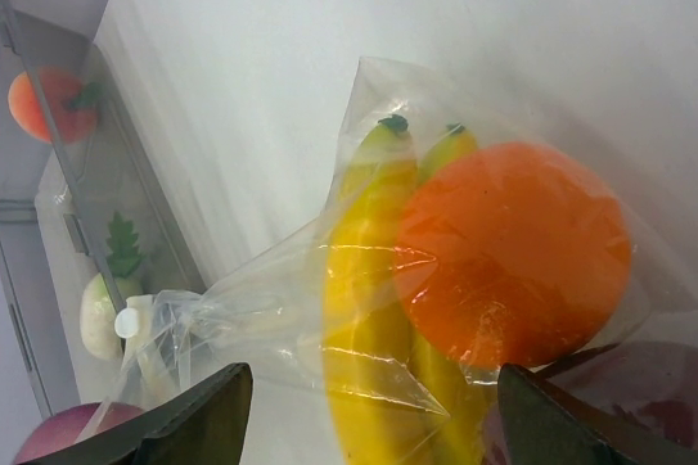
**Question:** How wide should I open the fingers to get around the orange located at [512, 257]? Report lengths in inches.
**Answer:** Approximately 2.8in.

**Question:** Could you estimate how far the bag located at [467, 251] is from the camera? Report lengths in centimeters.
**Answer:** Approximately 15.0cm.

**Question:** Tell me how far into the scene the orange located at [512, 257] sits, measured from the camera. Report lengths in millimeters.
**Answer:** Approximately 147mm.

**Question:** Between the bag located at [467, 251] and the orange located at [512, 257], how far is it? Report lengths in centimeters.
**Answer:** Approximately 1.3cm.

